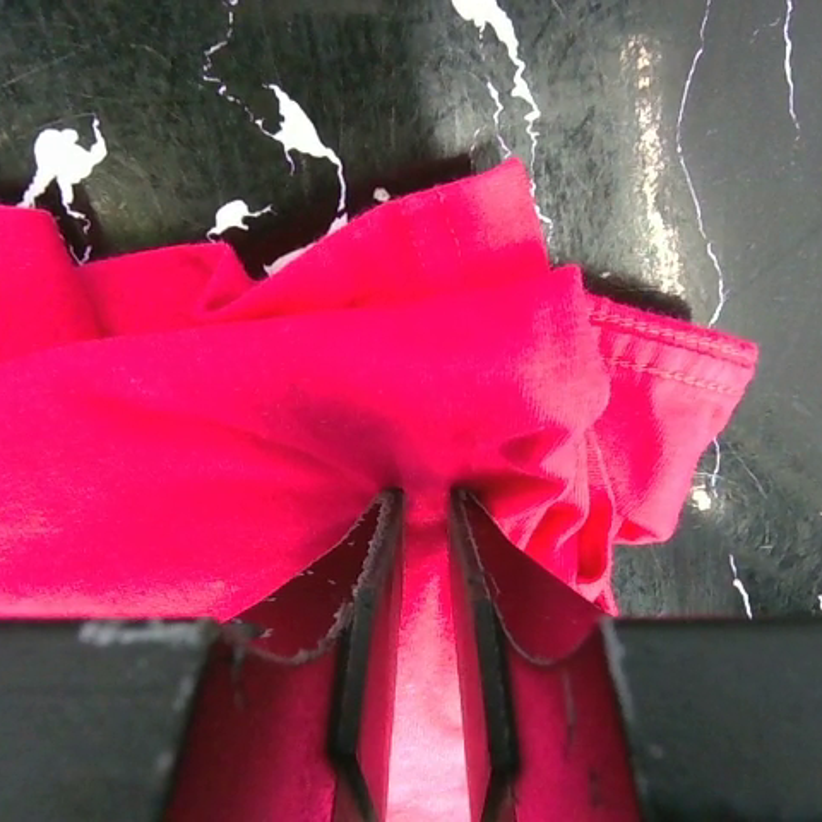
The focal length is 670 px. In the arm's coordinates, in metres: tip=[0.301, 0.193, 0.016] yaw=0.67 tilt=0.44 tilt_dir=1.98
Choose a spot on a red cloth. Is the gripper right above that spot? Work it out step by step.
Red cloth: pixel (136, 435)
Spot straight below the gripper: (421, 505)
Error right in the image ~ -0.052 m
Error up in the image ~ 0.030 m
Image right, in the arm's axes = (cos(yaw), sin(yaw)) = (cos(0.67), sin(0.67)) = (0.784, 0.621)
Image up, in the arm's axes = (-sin(yaw), cos(yaw)) = (-0.621, 0.784)
Move = error right * image right + error up * image up = -0.052 * (0.784, 0.621) + 0.030 * (-0.621, 0.784) = (-0.059, -0.009) m
Goal = tip + move = (0.301, 0.193) + (-0.059, -0.009) = (0.242, 0.184) m
Distance to move = sqrt((-0.059)**2 + (-0.009)**2) = 0.060 m
Lined up (within 0.02 m)? 0.060 >= 0.02, so no
